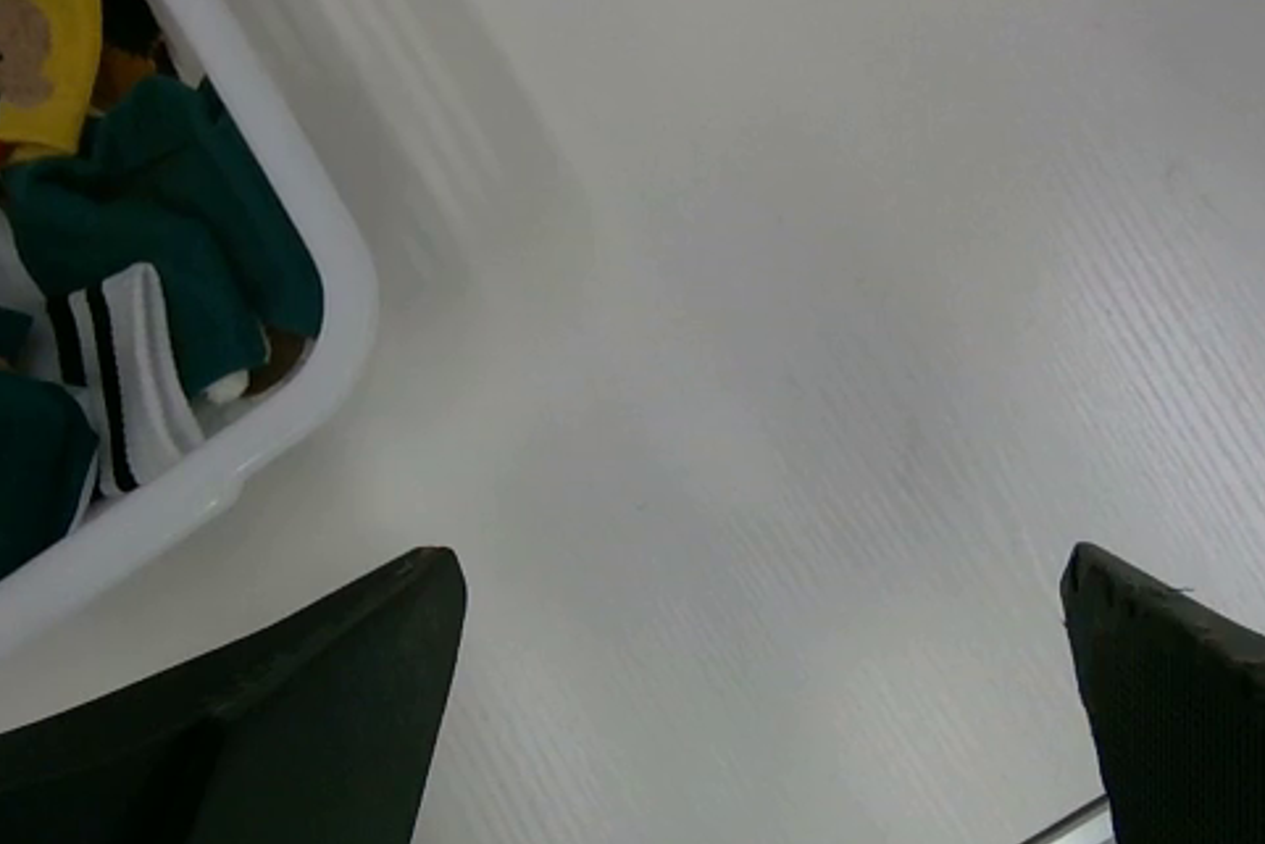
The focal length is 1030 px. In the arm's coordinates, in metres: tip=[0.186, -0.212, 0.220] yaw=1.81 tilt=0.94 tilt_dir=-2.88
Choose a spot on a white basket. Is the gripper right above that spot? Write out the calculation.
White basket: at (156, 516)
Where the gripper would land: (781, 536)
Gap right in the picture ~ -0.157 m
Gap up in the picture ~ 0.009 m
Picture right, in the arm's axes = (cos(yaw), sin(yaw)) = (cos(1.81), sin(1.81)) = (-0.237, 0.972)
Picture up, in the arm's axes = (-sin(yaw), cos(yaw)) = (-0.972, -0.237)
Move = gap right * picture right + gap up * picture up = -0.157 * (-0.237, 0.972) + 0.009 * (-0.972, -0.237) = (0.028, -0.155) m
Goal = tip + move = (0.186, -0.212) + (0.028, -0.155) = (0.214, -0.367) m
Length of the move = sqrt(0.028**2 + (-0.155)**2) = 0.158 m
Lined up (within 0.02 m)? 0.158 >= 0.02, so no
